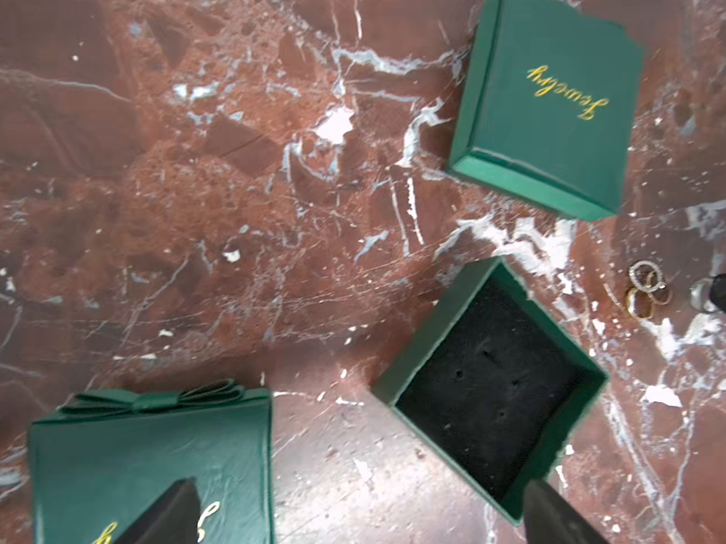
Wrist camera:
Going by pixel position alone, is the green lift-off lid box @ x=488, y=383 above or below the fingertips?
Above

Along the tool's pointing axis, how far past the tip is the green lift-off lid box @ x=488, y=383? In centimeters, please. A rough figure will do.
Approx. 8 centimeters

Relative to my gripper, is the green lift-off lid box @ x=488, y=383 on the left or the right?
Right

